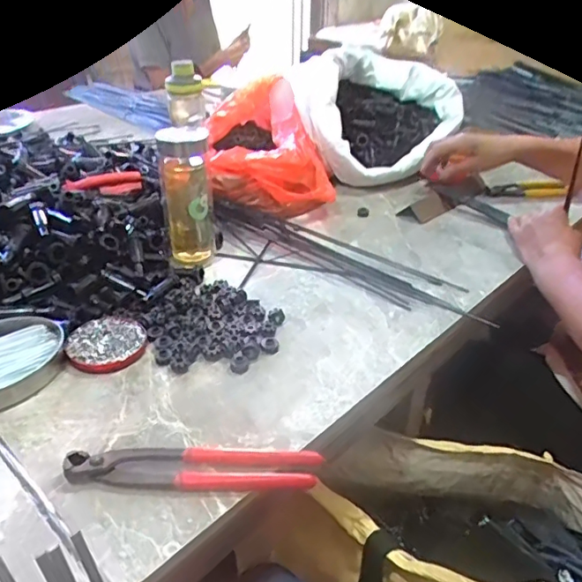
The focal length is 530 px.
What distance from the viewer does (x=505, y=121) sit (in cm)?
107.3

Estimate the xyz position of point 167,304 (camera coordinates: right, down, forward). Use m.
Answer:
(-0.143, 0.016, 0.616)

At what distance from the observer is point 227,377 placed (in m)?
0.538

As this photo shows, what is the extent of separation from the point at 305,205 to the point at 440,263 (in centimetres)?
22.7

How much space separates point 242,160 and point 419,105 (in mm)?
488

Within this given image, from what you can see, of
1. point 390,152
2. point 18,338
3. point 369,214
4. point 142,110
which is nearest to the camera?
point 18,338

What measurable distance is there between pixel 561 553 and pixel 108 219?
0.617m

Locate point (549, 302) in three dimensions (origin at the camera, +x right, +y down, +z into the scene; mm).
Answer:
(325, 14, 671)

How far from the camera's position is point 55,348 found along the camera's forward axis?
0.540 m

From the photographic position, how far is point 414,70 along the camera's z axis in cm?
107.7

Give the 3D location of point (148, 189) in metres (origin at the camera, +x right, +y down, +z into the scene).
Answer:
(-0.212, -0.151, 0.794)

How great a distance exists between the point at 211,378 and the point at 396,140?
671mm

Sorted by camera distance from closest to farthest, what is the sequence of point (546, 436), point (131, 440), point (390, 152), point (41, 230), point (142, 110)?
point (131, 440) < point (41, 230) < point (546, 436) < point (390, 152) < point (142, 110)

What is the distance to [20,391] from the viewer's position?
0.504 metres

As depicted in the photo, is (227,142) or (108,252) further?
(227,142)

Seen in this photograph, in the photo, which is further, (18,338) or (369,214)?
(369,214)

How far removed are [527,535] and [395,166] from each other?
60.5 cm

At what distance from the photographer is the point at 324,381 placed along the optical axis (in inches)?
20.97

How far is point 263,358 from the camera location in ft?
1.834

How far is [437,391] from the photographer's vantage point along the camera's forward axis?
868 mm

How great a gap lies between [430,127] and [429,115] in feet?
0.201

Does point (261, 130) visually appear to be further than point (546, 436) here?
Yes

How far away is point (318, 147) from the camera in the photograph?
91.5 cm
